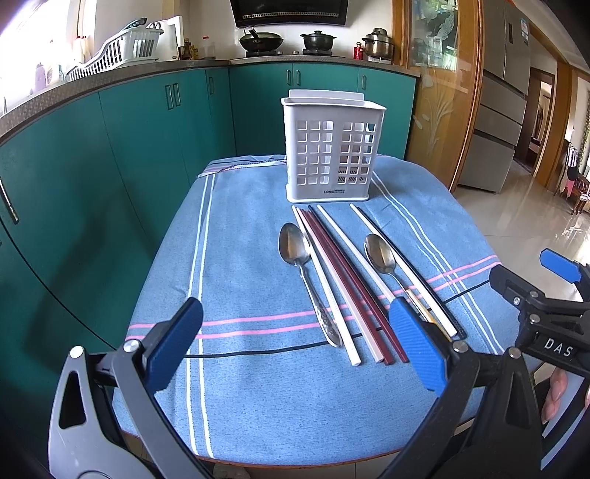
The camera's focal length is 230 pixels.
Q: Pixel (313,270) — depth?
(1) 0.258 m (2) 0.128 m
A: (1) 0.258 m
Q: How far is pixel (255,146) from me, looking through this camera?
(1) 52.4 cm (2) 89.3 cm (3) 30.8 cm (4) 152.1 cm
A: (4) 152.1 cm
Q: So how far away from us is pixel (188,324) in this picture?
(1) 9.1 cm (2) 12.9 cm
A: (1) 9.1 cm
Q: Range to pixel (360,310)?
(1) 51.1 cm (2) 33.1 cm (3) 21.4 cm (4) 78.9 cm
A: (3) 21.4 cm
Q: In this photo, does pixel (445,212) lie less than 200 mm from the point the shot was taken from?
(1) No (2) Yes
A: (1) No
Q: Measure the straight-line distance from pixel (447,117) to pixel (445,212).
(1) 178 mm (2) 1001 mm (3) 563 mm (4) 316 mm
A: (2) 1001 mm
